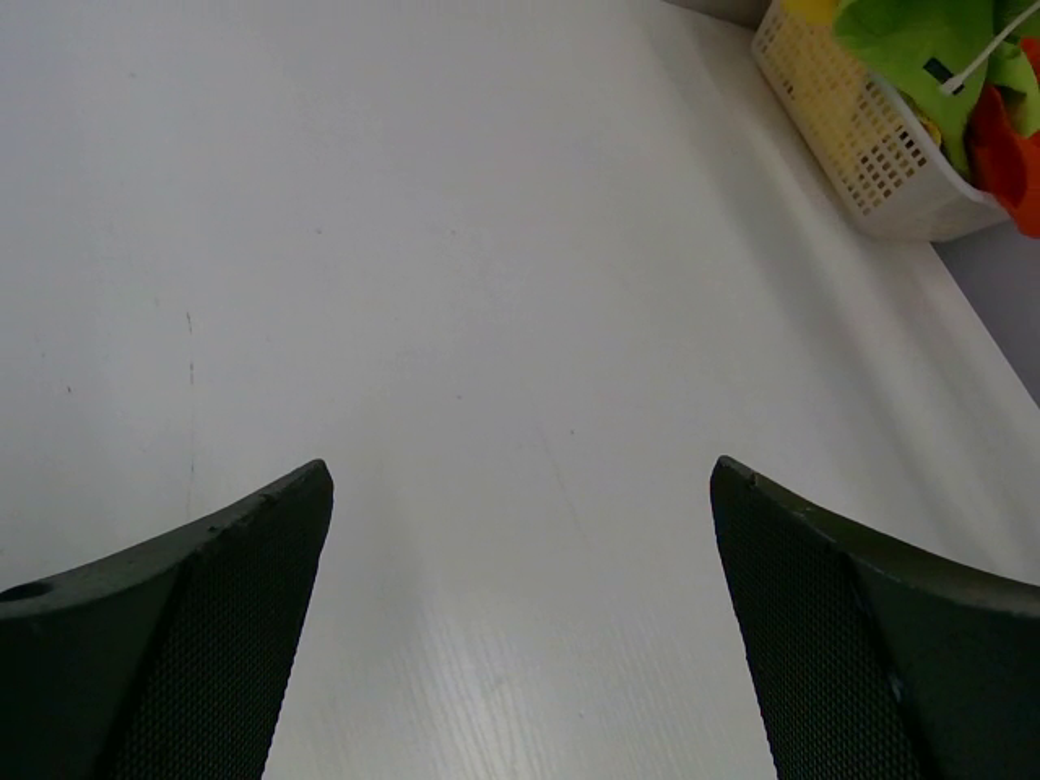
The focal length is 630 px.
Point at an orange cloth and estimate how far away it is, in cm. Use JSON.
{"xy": [1005, 158], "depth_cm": 55.5}
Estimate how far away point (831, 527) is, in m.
0.10
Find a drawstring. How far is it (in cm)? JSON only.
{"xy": [980, 60], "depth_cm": 51.8}
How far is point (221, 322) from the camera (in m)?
0.29
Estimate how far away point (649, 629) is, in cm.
31.9
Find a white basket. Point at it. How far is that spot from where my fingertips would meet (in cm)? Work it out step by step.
Where the fingertips would meet: at (516, 464), depth: about 14.9 cm
White basket: at (901, 190), depth: about 59.4 cm
Forward = object depth - fingertip depth = 59.4 - 14.9 = 44.5 cm
Right of the fingertips: about 35.8 cm
Down from the fingertips: about -20.5 cm
Distance = sqrt(forward^2 + right^2 + down^2) = sqrt(44.5^2 + 35.8^2 + (-20.5)^2) = 60.7 cm
